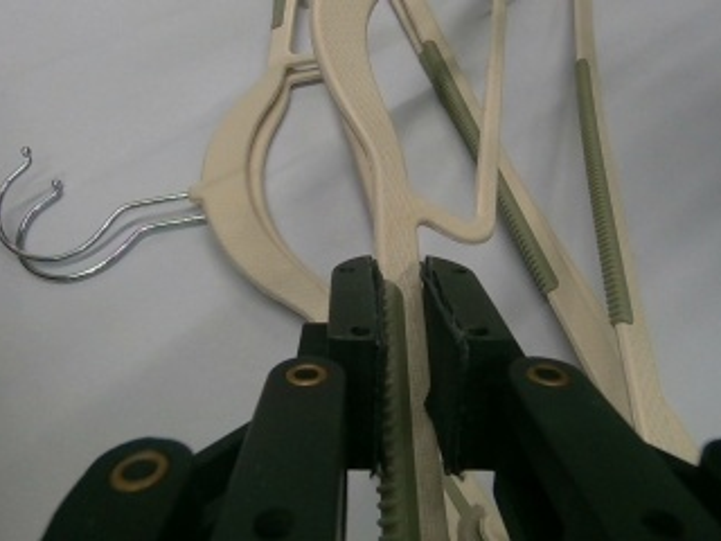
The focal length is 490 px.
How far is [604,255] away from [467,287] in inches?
4.89

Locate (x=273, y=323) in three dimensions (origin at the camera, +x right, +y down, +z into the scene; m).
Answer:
(-0.032, 0.019, 0.178)

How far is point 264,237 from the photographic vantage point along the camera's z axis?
19.2cm

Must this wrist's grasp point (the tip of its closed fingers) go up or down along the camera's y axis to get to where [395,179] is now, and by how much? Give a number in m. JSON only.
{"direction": "up", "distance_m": 0.033}

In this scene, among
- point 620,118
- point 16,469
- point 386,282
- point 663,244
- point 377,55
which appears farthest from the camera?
point 377,55

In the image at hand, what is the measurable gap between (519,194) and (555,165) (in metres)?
0.027

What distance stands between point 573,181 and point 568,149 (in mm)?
19

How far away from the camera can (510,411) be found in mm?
72

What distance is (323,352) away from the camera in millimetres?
86

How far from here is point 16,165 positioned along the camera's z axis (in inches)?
8.45

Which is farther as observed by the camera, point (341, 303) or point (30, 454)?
point (30, 454)

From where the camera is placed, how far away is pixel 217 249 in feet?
0.637

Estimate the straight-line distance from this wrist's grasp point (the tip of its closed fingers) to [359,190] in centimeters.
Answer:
10.5

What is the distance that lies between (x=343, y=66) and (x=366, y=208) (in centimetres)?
6.7

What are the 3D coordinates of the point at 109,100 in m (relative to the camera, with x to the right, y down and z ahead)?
(-0.124, -0.084, 0.238)

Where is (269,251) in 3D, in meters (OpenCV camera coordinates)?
(-0.035, -0.007, 0.189)

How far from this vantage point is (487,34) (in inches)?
10.52

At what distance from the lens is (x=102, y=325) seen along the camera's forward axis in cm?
17.6

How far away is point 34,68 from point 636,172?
0.299 meters

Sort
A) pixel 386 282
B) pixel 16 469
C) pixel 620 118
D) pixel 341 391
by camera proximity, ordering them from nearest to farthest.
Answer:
pixel 341 391 → pixel 386 282 → pixel 16 469 → pixel 620 118

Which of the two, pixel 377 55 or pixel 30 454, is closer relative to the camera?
pixel 30 454

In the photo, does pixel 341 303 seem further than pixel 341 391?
Yes

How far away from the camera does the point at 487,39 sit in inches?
10.43

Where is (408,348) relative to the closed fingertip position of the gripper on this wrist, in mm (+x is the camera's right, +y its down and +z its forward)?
(3, 8, -16)

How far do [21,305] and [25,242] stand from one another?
0.098 feet

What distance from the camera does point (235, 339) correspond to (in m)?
0.175

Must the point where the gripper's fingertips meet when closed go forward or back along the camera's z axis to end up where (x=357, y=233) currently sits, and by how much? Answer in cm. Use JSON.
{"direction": "forward", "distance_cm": 8.5}
